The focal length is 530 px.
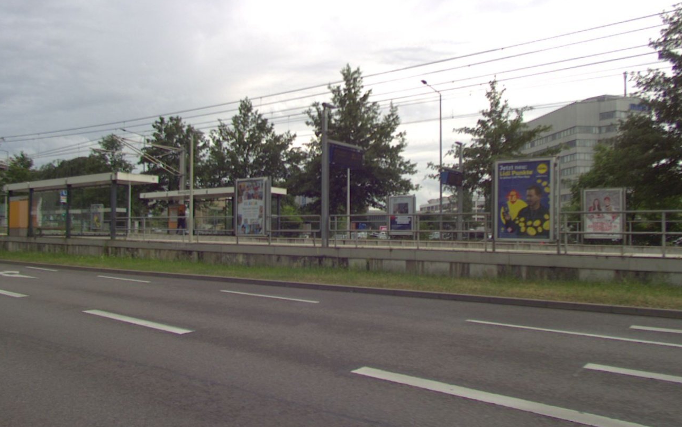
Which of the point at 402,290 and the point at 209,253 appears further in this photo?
the point at 209,253

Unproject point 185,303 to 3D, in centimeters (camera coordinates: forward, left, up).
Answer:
(1030, 307, -172)

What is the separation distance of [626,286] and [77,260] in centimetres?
1952

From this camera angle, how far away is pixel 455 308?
31.2 feet

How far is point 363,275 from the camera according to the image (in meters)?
13.6

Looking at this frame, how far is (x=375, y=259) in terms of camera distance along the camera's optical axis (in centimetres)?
1426

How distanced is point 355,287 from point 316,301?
1655mm

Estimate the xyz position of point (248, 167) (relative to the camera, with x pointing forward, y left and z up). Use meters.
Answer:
(46.05, 8.10, 3.89)

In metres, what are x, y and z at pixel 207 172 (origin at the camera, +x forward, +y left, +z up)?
(48.33, 12.39, 3.68)

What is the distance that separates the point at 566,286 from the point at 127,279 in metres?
11.8

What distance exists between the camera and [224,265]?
17268 mm

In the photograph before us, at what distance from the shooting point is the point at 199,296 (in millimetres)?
11151

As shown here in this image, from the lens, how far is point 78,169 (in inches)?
2683

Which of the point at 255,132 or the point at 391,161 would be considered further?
the point at 255,132

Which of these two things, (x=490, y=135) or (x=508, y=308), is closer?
(x=508, y=308)

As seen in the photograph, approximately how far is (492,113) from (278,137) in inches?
761

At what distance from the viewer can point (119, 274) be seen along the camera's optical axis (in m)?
16.5

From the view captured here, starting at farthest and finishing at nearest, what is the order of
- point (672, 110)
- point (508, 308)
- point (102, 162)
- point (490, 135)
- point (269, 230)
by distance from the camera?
point (102, 162), point (490, 135), point (672, 110), point (269, 230), point (508, 308)

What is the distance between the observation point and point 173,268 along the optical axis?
55.3 feet

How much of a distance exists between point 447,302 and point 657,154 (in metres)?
24.0

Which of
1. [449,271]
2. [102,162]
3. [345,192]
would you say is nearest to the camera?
[449,271]

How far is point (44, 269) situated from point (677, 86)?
3348 cm

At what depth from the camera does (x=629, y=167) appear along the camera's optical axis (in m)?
33.2
